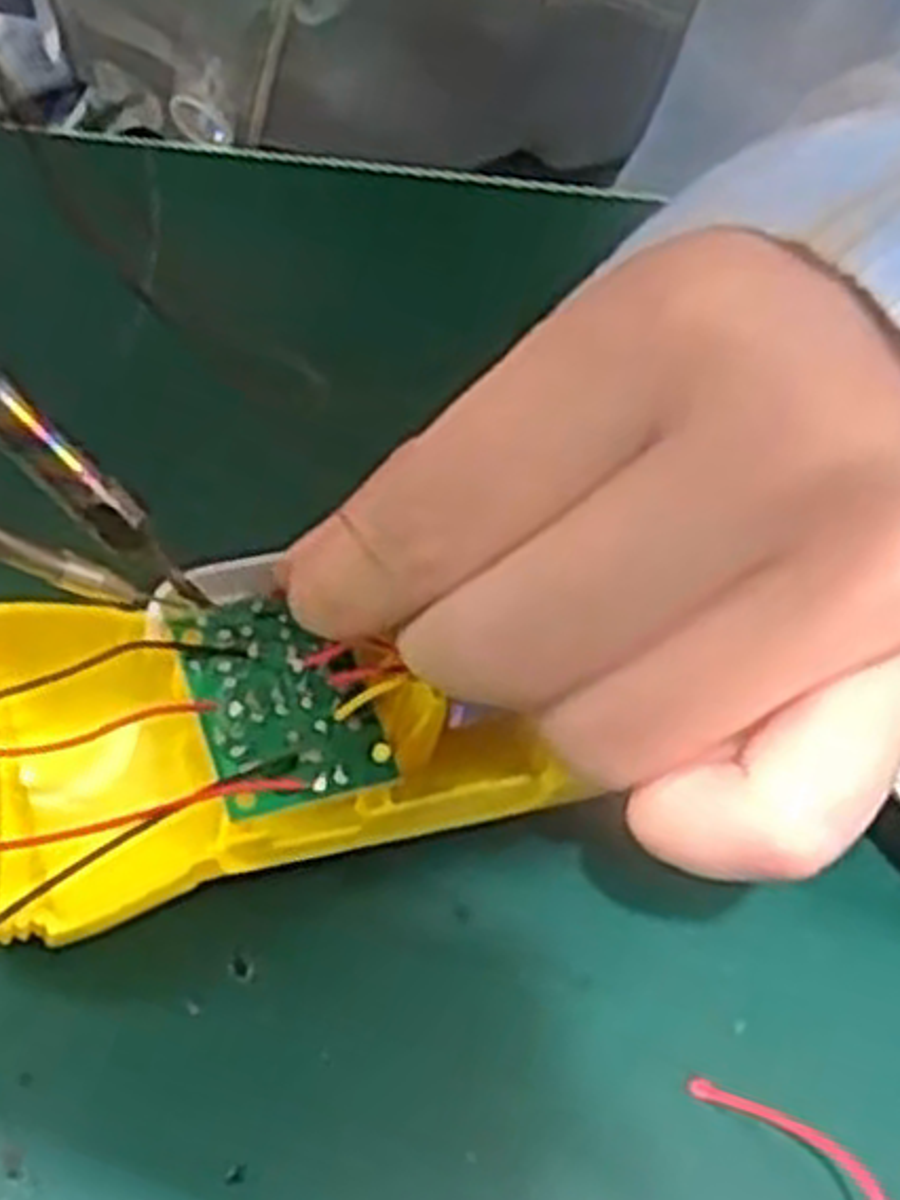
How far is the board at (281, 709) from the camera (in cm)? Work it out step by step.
Opposite edges: (250, 597), (316, 802)
Physical span ≈ 3.1 cm
Span in pixels = √((316 - 250)² + (802 - 597)²) = 215 px
Focal length ≈ 1520 px
Depth = focal length · physical span / span in pixels = 1520 · 3.1 / 215 = 21.9 cm
